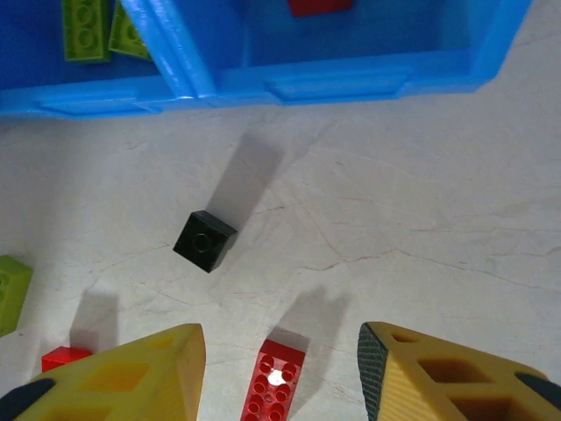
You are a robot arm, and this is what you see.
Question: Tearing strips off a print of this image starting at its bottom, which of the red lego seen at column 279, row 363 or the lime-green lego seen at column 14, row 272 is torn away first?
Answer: the red lego

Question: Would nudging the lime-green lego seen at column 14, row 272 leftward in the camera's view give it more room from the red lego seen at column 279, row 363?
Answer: yes

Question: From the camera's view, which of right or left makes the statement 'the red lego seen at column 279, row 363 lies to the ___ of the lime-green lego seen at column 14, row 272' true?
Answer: right

